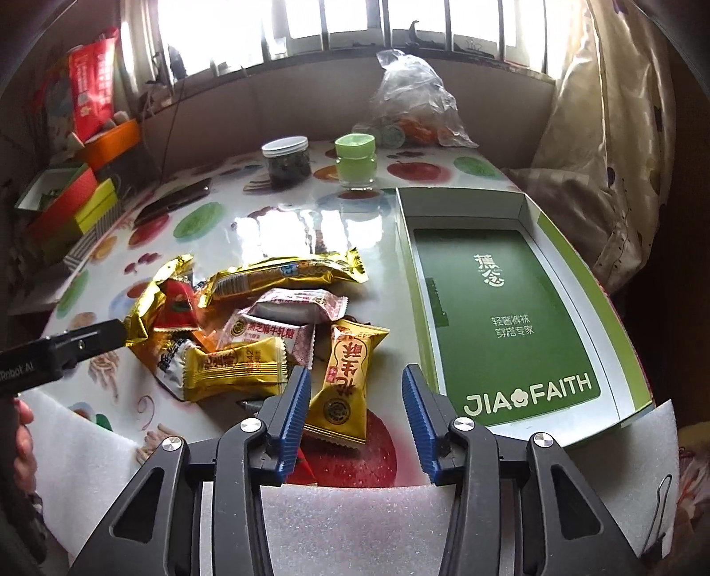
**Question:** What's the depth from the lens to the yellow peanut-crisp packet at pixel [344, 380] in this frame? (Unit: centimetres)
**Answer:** 14.2

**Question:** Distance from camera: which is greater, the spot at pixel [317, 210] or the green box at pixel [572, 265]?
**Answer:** spot at pixel [317, 210]

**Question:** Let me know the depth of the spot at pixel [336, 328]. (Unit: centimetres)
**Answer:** 16.6

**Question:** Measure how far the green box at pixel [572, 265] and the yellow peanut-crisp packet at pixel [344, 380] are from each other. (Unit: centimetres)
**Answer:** 20.6

